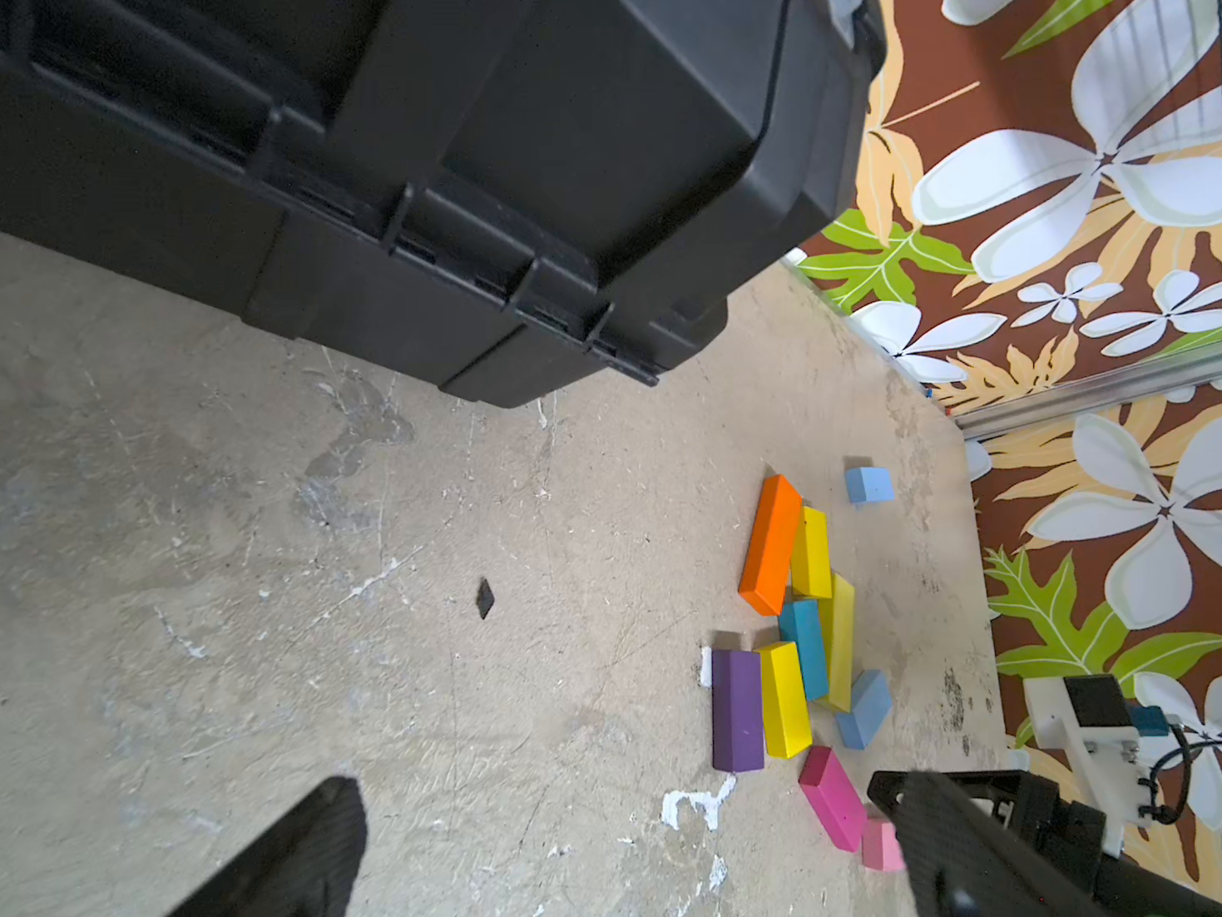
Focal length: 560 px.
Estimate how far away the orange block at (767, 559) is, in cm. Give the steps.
Real span ≈ 9.1 cm
Edges: (757, 611), (785, 479)
Span in pixels = √((785 - 757)² + (611 - 479)²) = 135 px
Depth = focal length × real span / span in pixels = 560 × 9.1 / 135 = 37.7 cm
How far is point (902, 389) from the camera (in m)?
0.644
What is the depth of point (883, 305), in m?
0.611
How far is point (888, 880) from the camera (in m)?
0.419
